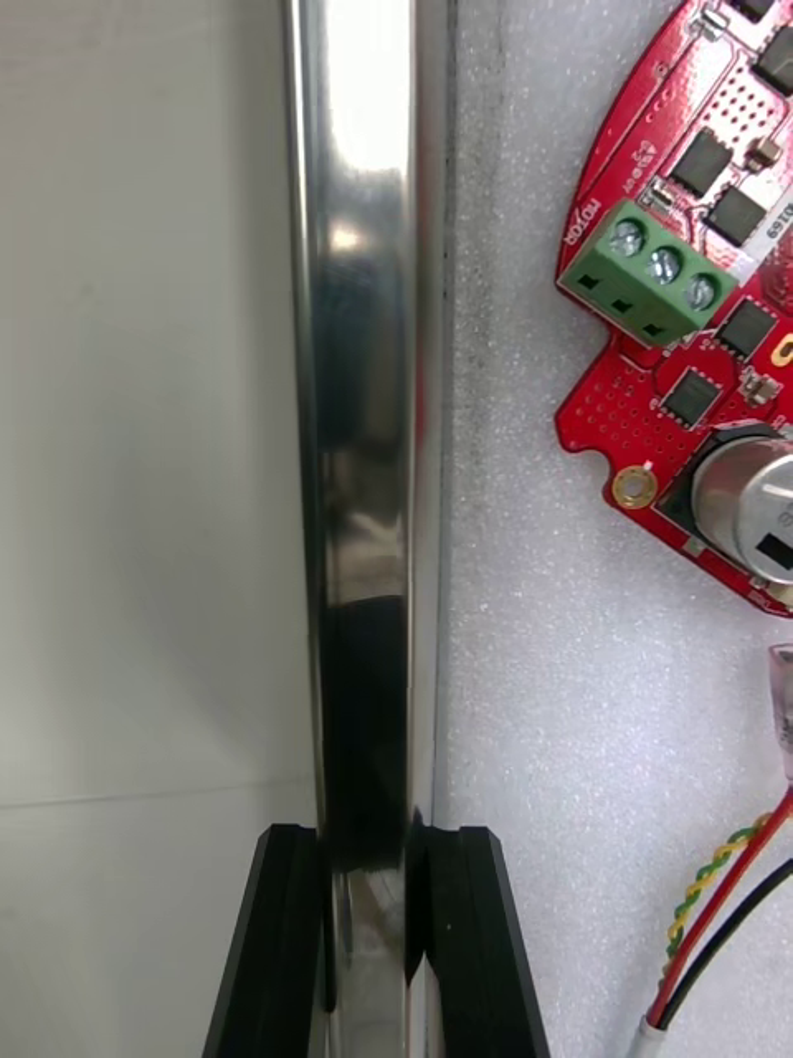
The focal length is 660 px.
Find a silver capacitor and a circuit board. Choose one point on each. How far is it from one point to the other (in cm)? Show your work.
Silver capacitor: pixel (744, 501), depth ~ 8.6 cm
Circuit board: pixel (702, 141), depth ~ 8.0 cm
Offset in the image plane ~ 4.5 cm
Depth offset = 8.6 - 8.0 = 0.6 cm
Total distance = sqrt(offset in the image plane**2 + depth offset**2) = sqrt(4.5**2 + 0.6**2) = 4.5 cm
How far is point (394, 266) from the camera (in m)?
0.063
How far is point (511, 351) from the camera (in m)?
0.091
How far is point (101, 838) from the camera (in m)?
0.120
